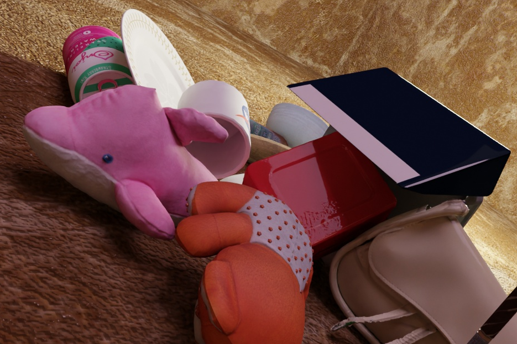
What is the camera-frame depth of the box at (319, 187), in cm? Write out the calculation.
Opposite edges: (242, 182), (395, 204)
Actual size across the view ~ 19.0 cm
Apparent size = sqrt((395 - 242)**2 + (204 - 182)**2) = 155 px
Focal length ~ 510 px
Depth = focal length * actual size / apparent size = 510 * 19.0 / 155 = 62.5 cm
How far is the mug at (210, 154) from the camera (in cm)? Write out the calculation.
Opposite edges: (216, 80), (216, 178)
Actual size across the view ~ 12.3 cm
Apparent size = 178 - 80 = 98 px
Depth = focal length * actual size / apparent size = 510 * 12.3 / 98 = 64.0 cm
